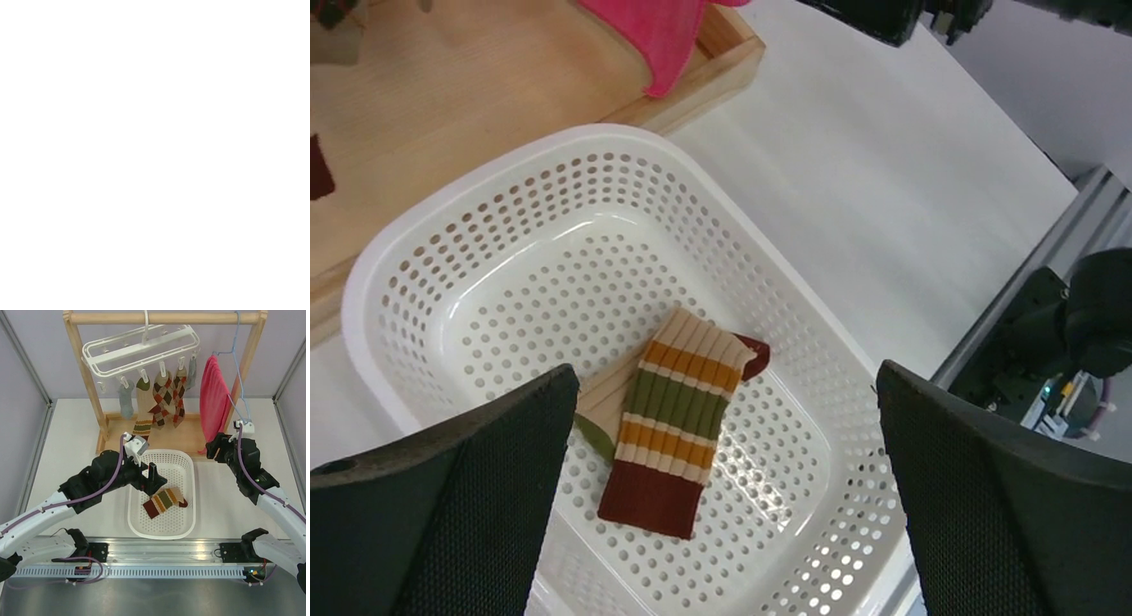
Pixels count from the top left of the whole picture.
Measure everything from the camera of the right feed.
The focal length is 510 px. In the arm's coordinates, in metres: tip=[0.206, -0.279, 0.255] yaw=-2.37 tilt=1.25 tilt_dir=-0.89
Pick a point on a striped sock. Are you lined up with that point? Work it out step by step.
Striped sock: at (676, 437)
Going straight down, the gripper lands at: (637, 443)
Error right in the image ≈ 0.028 m
Error up in the image ≈ 0.005 m
Image right, in the arm's axes = (cos(yaw), sin(yaw)) = (cos(-2.37), sin(-2.37)) = (-0.717, -0.697)
Image up, in the arm's axes = (-sin(yaw), cos(yaw)) = (0.697, -0.717)
Move = error right × image right + error up × image up = 0.028 × (-0.717, -0.697) + 0.005 × (0.697, -0.717) = (-0.017, -0.023) m
Target = tip + move = (0.206, -0.279) + (-0.017, -0.023) = (0.189, -0.302) m
Length of the move = √((-0.017)² + (-0.023)²) = 0.029 m
Lined up (within 0.02 m)? 0.029 ≥ 0.02, so no
